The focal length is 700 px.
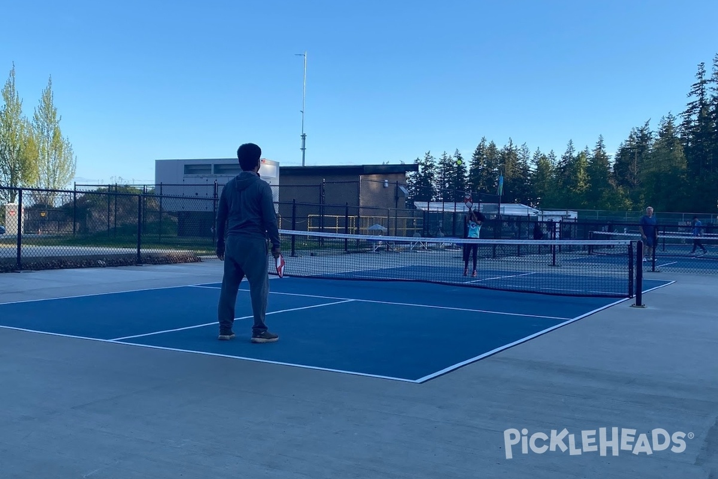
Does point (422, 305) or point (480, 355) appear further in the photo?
point (422, 305)

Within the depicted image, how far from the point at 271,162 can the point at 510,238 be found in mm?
12633

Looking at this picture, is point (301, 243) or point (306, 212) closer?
point (301, 243)

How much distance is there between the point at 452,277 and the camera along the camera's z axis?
17.0 m

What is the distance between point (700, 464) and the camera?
13.6 ft

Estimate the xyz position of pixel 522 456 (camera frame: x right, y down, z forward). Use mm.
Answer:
(994, 1322, 4270)

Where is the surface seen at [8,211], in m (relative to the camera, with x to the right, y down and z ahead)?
(-12.85, -1.04, 25.66)

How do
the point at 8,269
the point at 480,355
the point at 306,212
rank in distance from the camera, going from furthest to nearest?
the point at 306,212 → the point at 8,269 → the point at 480,355

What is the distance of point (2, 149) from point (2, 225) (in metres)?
15.3

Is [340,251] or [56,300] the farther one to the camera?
[340,251]

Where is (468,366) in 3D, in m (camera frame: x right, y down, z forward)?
(1.05, 1.21, 6.71)

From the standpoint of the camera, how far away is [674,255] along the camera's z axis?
28.7 metres

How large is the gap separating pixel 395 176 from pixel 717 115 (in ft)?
145

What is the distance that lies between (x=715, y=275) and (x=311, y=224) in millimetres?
20878

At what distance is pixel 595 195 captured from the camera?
3115 inches

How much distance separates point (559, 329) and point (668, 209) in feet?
208

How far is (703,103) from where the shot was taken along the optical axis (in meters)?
74.1

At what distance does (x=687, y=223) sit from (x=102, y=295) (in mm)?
37372

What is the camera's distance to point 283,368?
645 centimetres

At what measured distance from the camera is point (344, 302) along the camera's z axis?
11.5 m

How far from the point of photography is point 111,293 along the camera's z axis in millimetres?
12031

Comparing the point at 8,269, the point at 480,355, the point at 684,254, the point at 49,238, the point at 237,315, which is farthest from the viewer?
the point at 684,254

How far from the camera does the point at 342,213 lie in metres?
37.4
